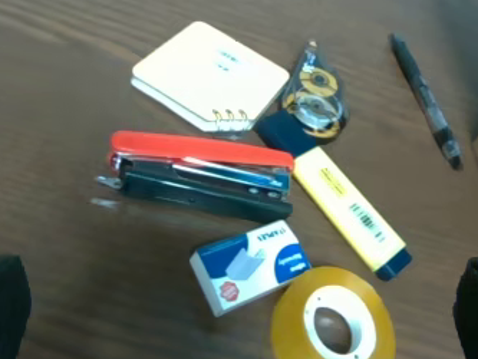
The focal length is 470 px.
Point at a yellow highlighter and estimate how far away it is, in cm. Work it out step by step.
Location: (355, 217)
Edge pixels: (267, 117), (400, 270)
Size in pixels = sqrt((400 - 267)^2 + (270 - 117)^2) = 203 px
Physical size ≈ 11.4 cm
Distance = focal length * physical size / size in pixels = 470 * 11.4 / 203 = 26.4 cm
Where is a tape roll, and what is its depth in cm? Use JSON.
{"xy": [329, 287], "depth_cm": 22.3}
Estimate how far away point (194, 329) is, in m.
0.211
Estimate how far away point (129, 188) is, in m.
0.241
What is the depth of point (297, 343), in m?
0.202
